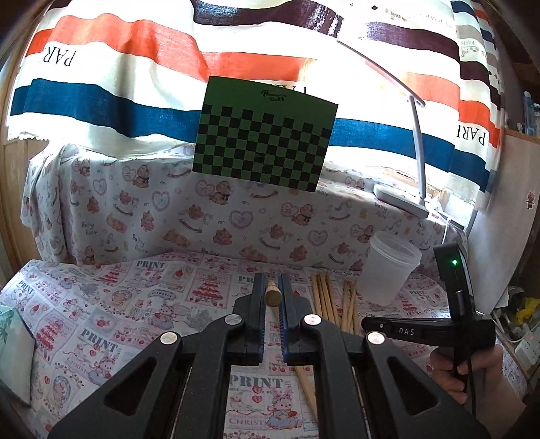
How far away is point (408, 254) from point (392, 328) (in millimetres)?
201

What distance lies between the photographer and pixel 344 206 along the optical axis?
12.89 inches

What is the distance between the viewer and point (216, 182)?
0.292 metres

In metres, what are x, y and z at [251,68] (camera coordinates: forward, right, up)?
(0.273, -0.028, 0.264)

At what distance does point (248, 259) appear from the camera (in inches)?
13.85

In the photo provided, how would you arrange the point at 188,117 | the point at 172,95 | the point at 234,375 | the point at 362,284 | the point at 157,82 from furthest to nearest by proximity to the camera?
the point at 362,284 > the point at 188,117 > the point at 172,95 > the point at 157,82 > the point at 234,375

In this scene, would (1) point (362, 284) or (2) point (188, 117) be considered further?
(1) point (362, 284)

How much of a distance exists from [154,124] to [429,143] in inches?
20.69

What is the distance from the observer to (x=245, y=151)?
0.835 feet

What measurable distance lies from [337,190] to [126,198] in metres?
0.363

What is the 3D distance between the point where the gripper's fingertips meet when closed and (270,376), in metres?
0.120

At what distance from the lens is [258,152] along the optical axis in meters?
0.257

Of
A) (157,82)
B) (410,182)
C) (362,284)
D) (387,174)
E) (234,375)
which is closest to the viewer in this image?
(234,375)

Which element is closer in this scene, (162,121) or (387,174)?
(162,121)

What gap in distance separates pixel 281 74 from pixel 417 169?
0.343 meters

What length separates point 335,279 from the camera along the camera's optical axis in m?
0.357

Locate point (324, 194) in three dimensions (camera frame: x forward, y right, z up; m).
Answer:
(0.317, 0.088, 0.049)

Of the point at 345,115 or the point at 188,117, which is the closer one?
the point at 188,117

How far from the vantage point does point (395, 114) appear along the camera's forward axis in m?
0.351

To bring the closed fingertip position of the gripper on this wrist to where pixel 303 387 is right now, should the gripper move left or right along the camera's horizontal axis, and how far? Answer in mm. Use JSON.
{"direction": "right", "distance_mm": 35}

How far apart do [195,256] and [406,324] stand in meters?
0.309

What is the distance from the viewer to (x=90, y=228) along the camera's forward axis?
0.929 feet

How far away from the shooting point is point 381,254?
0.920 ft

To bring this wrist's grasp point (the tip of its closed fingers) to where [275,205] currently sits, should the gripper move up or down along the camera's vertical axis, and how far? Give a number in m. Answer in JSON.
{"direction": "up", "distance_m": 0.066}

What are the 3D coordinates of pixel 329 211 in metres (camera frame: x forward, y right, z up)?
(0.331, 0.099, 0.024)

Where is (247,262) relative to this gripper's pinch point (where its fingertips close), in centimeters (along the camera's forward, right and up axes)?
(21.5, -3.5, -2.8)

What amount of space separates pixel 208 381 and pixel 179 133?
34.9 cm
